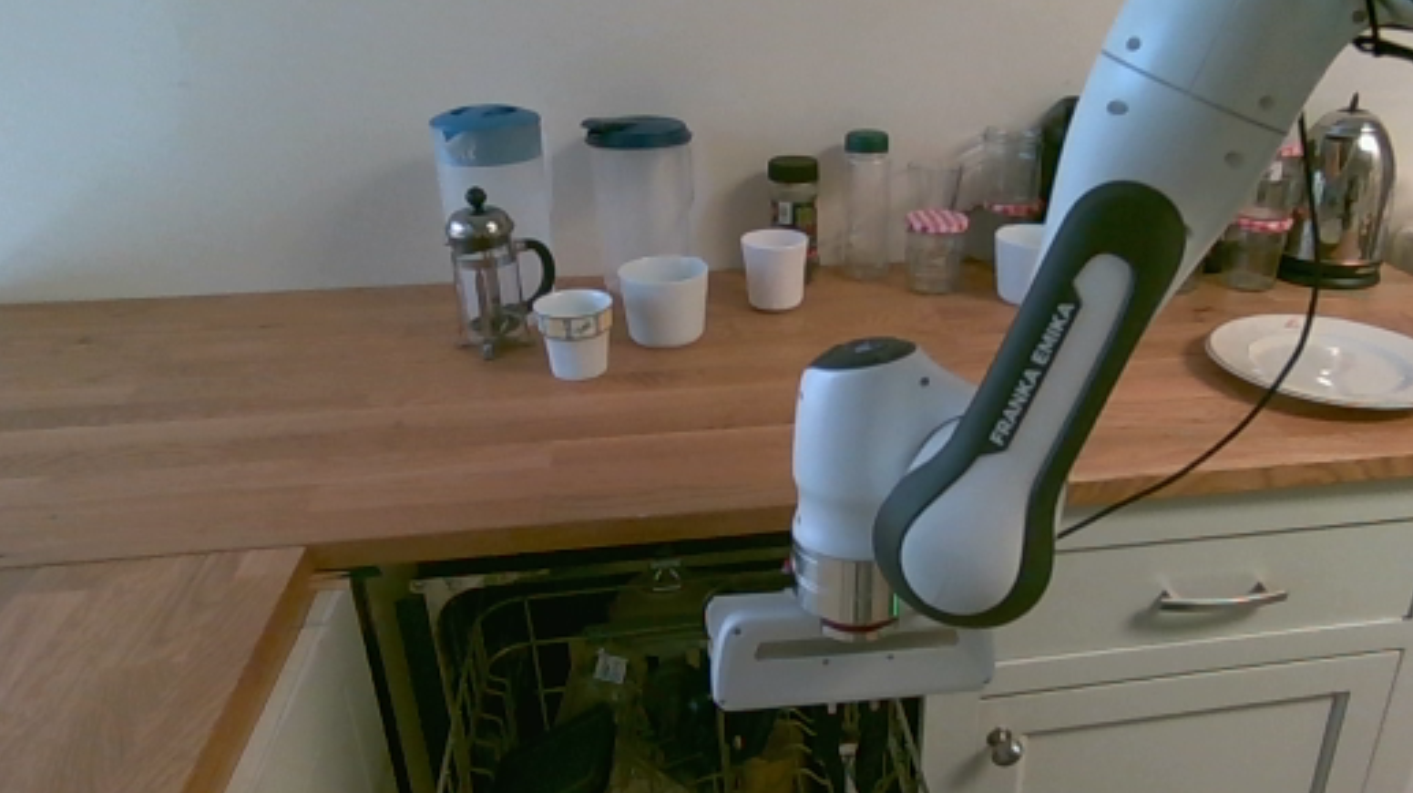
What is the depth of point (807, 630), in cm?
73.9
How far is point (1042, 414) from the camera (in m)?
0.563
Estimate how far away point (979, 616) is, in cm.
59.4
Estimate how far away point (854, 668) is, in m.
0.753
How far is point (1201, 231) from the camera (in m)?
0.554
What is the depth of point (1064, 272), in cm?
55.0
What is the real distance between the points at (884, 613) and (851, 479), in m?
0.100
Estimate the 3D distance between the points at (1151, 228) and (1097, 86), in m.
0.095
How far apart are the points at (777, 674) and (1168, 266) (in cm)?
38.1
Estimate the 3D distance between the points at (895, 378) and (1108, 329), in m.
0.156
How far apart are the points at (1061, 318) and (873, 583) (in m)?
0.236
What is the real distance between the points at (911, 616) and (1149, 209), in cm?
32.4
